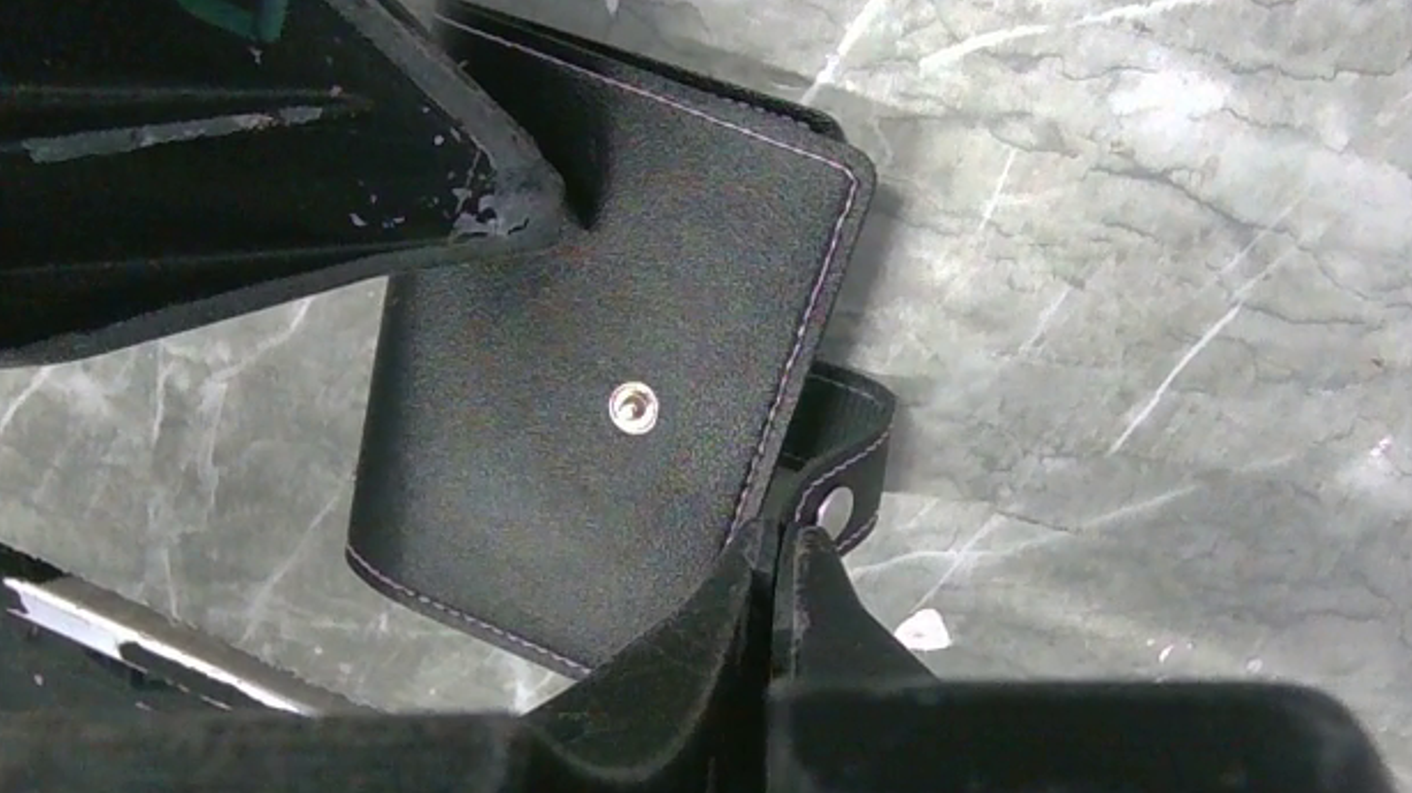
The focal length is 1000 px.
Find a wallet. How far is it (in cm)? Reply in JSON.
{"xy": [615, 417], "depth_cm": 16.9}
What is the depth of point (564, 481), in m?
0.174
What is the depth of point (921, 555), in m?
0.185
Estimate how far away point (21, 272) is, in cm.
11.1
